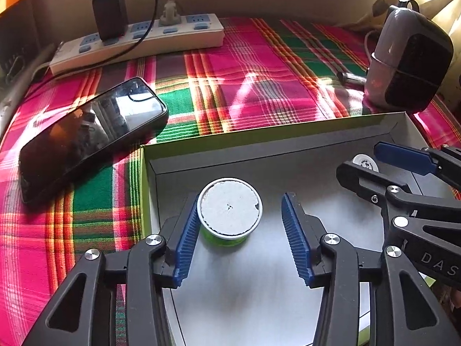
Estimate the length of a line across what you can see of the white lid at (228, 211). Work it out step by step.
Physical size ≈ 3.4 cm
Edge pixels: (197, 211), (262, 211)
Size in pixels = 262 - 197 = 65 px
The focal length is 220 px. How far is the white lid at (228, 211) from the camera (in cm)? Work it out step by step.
Depth = focal length × physical size / size in pixels = 220 × 3.4 / 65 = 11.5 cm
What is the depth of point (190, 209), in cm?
10.0
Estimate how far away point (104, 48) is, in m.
0.215
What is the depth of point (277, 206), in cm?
14.3
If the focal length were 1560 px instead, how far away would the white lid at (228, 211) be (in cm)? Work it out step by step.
Depth = focal length × physical size / size in pixels = 1560 × 3.4 / 65 = 81.6 cm
